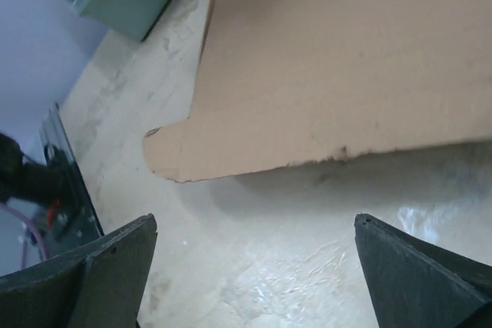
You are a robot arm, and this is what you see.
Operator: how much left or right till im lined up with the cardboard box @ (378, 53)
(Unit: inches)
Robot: Right by 3.0 inches.
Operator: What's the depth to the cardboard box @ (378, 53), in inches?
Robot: 8.4 inches.
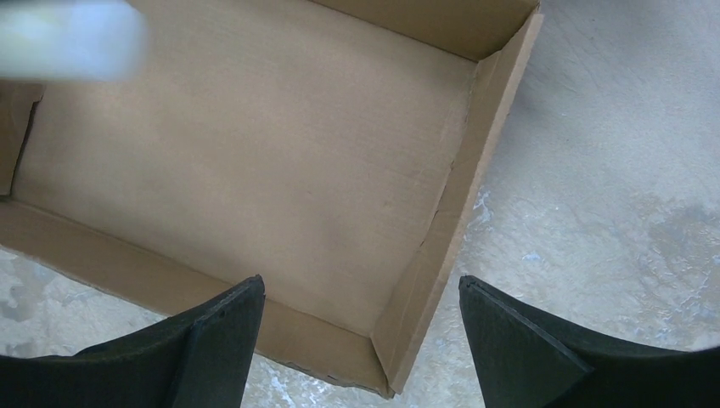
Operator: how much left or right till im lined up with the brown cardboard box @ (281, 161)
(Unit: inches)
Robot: Left by 1.9 inches.
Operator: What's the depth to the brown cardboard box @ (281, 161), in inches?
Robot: 8.7 inches.
